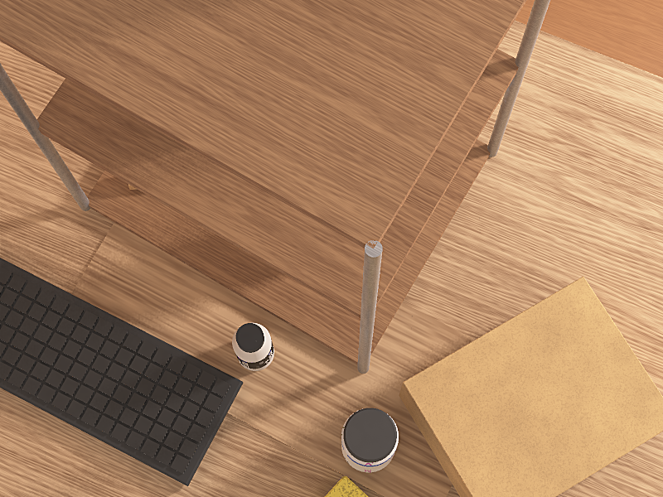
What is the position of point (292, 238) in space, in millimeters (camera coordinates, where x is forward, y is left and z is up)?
(1208, 37, 10)

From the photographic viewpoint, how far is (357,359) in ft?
4.695

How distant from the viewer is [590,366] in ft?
4.410

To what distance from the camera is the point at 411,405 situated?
1376 mm

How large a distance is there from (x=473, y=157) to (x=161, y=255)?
38.3 cm

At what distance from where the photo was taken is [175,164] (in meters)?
1.229

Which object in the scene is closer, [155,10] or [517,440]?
[155,10]

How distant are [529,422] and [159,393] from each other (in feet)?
1.344

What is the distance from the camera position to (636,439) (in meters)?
1.323

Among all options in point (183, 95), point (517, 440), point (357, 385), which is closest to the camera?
point (183, 95)

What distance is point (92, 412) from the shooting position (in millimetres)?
1415

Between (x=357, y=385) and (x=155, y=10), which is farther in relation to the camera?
(x=357, y=385)

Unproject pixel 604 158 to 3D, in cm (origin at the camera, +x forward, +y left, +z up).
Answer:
(150.9, -32.4, 10.7)

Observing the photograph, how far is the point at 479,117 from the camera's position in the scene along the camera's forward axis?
1239 millimetres

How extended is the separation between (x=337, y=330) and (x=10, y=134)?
1.516 feet

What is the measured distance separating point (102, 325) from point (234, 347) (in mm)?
168

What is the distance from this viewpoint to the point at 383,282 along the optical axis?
3.924ft
